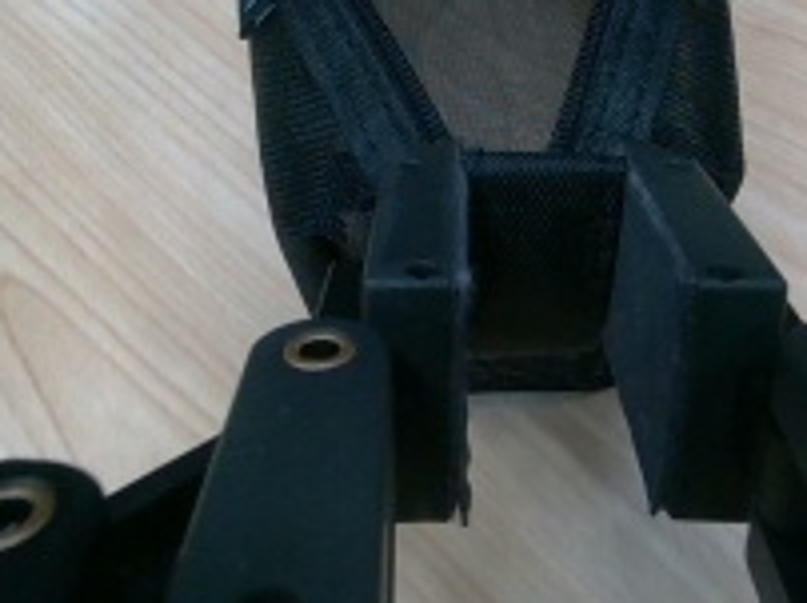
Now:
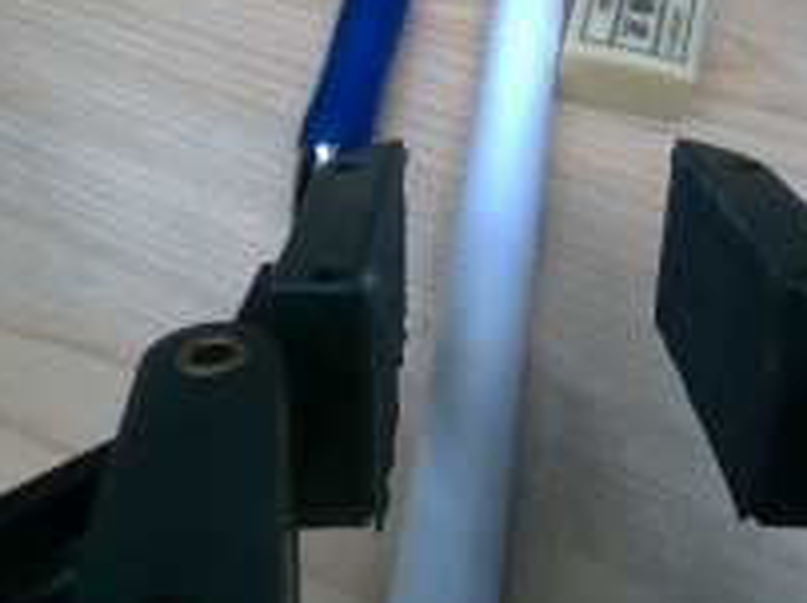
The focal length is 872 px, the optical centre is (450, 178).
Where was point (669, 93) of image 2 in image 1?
out of view
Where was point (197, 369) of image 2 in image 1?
on the gripper
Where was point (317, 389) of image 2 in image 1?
on the gripper
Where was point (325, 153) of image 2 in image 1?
out of view
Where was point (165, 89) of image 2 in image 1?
out of view
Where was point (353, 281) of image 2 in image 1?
on the gripper
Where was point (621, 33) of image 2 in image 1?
out of view
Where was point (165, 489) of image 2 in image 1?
on the gripper
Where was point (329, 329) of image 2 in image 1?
on the gripper
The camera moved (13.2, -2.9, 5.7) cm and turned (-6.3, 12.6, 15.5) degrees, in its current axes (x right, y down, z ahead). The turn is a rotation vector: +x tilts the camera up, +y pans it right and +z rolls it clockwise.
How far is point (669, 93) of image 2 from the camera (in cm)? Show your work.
Same point in image 1: out of view, so can't triangulate
Depth: about 14.5 cm
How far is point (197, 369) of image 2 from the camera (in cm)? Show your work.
Same point in image 1: it moves with the camera, so can't triangulate
Depth: about 6.8 cm
